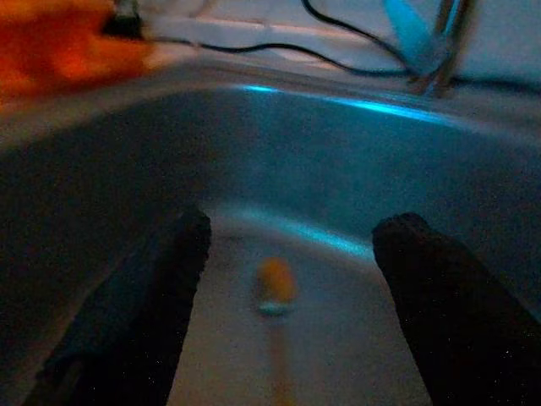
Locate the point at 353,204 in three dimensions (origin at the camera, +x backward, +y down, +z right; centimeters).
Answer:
(-34.2, 0.6, 8.5)

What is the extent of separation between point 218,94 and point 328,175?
137mm

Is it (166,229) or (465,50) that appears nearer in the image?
(166,229)

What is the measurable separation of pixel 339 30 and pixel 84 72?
0.26m

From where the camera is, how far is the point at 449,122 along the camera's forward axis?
277 millimetres

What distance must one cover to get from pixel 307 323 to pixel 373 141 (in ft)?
0.58

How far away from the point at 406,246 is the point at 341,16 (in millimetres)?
339

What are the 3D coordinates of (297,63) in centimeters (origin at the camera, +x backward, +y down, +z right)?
(-39.1, -15.5, 3.2)

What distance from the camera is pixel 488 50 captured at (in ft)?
1.01

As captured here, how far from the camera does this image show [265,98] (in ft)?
1.10

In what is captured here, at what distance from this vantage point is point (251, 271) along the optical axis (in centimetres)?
35.6

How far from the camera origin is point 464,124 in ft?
0.89

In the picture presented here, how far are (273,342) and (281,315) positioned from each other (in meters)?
0.03

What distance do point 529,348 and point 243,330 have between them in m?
0.28

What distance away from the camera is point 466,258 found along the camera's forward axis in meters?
0.07

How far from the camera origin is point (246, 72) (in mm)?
362

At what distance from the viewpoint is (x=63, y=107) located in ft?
0.89

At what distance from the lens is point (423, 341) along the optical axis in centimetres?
7.6

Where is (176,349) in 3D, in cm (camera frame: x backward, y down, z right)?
(-7.4, 3.4, -2.1)

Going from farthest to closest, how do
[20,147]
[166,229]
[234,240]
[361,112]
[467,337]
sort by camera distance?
[234,240]
[361,112]
[20,147]
[166,229]
[467,337]

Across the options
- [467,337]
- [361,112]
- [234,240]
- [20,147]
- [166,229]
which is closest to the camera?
[467,337]

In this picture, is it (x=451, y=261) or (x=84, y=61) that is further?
(x=84, y=61)

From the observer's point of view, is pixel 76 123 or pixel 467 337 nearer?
pixel 467 337
